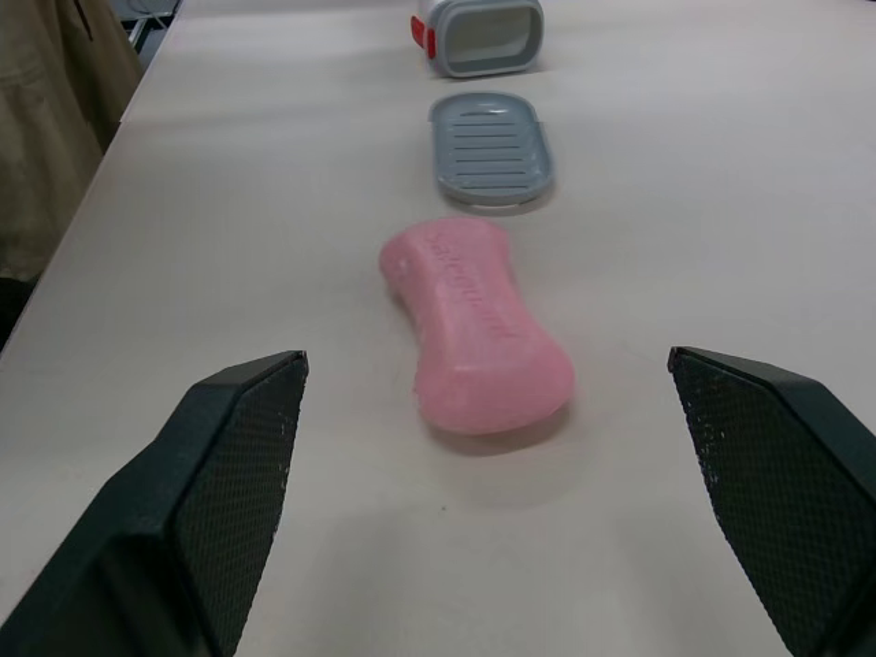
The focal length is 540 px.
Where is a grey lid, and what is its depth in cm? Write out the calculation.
Pixel: (494, 163)
Edges: (436, 154), (545, 143)
Apparent size = √((545 - 436)² + (154 - 143)²) = 110 px
Real size ≈ 5.5 cm
Distance from the camera = focal length × real size / apparent size = 540 × 5.5 / 110 = 27.0 cm
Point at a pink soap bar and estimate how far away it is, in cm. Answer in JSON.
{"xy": [494, 375], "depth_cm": 15.3}
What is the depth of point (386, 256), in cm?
19.6
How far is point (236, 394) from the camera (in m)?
0.072
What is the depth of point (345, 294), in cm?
21.0
